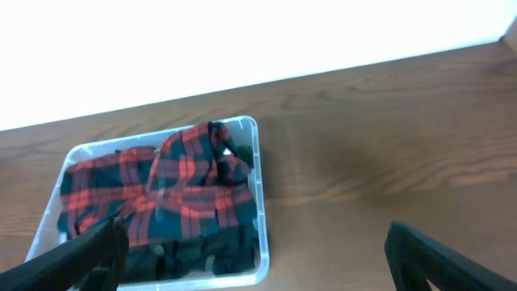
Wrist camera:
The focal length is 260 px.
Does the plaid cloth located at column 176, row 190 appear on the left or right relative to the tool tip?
left
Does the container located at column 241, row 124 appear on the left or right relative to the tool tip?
left
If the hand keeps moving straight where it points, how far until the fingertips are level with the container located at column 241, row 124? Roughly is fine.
39 centimeters
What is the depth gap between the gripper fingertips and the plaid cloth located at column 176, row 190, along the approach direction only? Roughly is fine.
26 centimeters
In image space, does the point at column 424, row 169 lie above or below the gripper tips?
above
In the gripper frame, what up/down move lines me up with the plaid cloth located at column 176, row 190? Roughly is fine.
down: 15 centimeters
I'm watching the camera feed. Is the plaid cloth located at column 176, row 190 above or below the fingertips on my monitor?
above
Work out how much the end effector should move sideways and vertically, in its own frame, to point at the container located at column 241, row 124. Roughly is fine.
left: 3 centimeters; down: 10 centimeters
